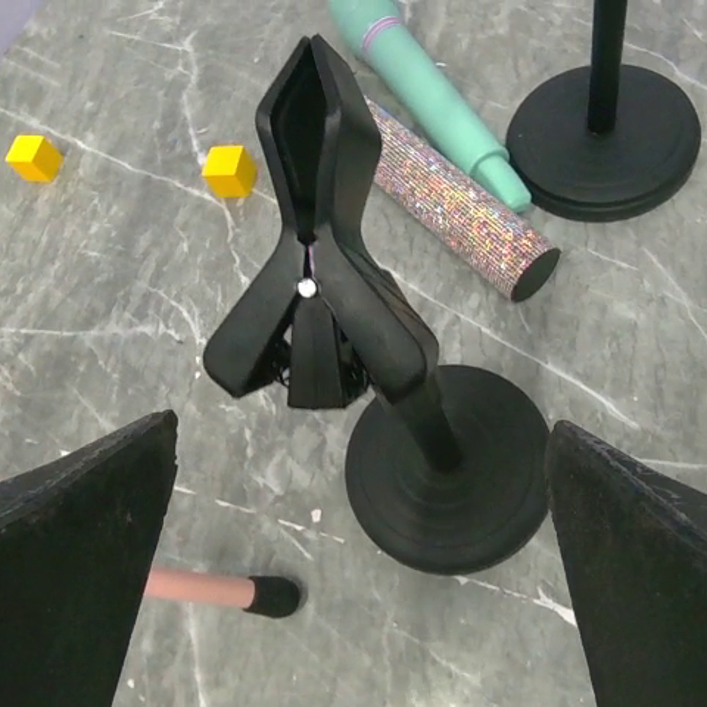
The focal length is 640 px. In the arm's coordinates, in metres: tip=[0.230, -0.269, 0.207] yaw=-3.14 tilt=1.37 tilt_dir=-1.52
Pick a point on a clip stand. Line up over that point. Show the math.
Clip stand: pixel (315, 251)
Spot straight below the gripper: (462, 562)
Error right in the picture ~ -0.001 m
Error up in the picture ~ 0.028 m
Picture right, in the arm's axes = (cos(yaw), sin(yaw)) = (cos(-3.14), sin(-3.14)) = (-1.000, -0.002)
Picture up, in the arm's axes = (-sin(yaw), cos(yaw)) = (0.002, -1.000)
Move = error right * picture right + error up * picture up = -0.001 * (-1.000, -0.002) + 0.028 * (0.002, -1.000) = (0.001, -0.028) m
Goal = tip + move = (0.230, -0.269) + (0.001, -0.028) = (0.231, -0.297) m
Distance to move = sqrt(0.001**2 + (-0.028)**2) = 0.028 m
Lined up before moving (within 0.02 m)? 0.028 >= 0.02, so no
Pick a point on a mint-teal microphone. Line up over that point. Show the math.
Mint-teal microphone: pixel (419, 83)
Spot straight below the gripper: (462, 562)
Error right in the picture ~ -0.011 m
Error up in the picture ~ 0.295 m
Picture right, in the arm's axes = (cos(yaw), sin(yaw)) = (cos(-3.14), sin(-3.14)) = (-1.000, -0.002)
Picture up, in the arm's axes = (-sin(yaw), cos(yaw)) = (0.002, -1.000)
Move = error right * picture right + error up * picture up = -0.011 * (-1.000, -0.002) + 0.295 * (0.002, -1.000) = (0.012, -0.295) m
Goal = tip + move = (0.230, -0.269) + (0.012, -0.295) = (0.242, -0.564) m
Distance to move = sqrt(0.012**2 + (-0.295)**2) = 0.295 m
Lined up before moving (within 0.02 m)? 0.295 >= 0.02, so no
